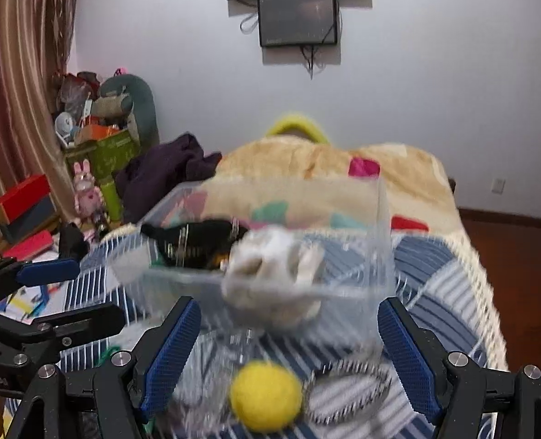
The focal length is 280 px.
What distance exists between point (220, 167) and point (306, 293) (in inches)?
28.34

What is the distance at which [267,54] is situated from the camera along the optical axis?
135.0 cm

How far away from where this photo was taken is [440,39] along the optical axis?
1041 millimetres

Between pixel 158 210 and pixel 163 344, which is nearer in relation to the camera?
pixel 163 344

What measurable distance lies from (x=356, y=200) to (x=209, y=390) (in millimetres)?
242

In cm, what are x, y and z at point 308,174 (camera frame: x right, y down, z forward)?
(9.9, -12.0, 73.6)

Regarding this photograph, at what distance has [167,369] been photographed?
7.7cm

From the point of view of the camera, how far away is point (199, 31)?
4.424 ft

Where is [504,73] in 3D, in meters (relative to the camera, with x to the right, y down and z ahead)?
(1.254, -0.828, 0.991)

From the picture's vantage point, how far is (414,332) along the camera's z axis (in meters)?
0.081

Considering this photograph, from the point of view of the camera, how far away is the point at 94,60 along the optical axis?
61.23 inches

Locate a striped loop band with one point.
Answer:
[351,392]

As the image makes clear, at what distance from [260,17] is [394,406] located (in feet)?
5.138

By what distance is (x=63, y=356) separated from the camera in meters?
0.228

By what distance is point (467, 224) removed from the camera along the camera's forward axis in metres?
1.459

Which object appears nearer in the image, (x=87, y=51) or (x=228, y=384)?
(x=228, y=384)

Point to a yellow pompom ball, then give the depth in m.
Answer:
[266, 397], 0.149 m

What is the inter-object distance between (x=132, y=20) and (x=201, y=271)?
6.462 feet

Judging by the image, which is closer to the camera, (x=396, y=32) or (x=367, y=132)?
(x=396, y=32)
